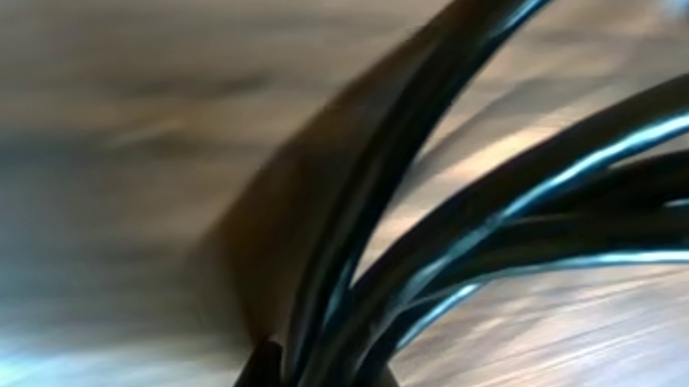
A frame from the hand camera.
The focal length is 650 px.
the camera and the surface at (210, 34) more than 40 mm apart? yes
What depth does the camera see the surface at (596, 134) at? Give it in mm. 77
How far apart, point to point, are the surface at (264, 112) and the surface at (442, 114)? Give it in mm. 21
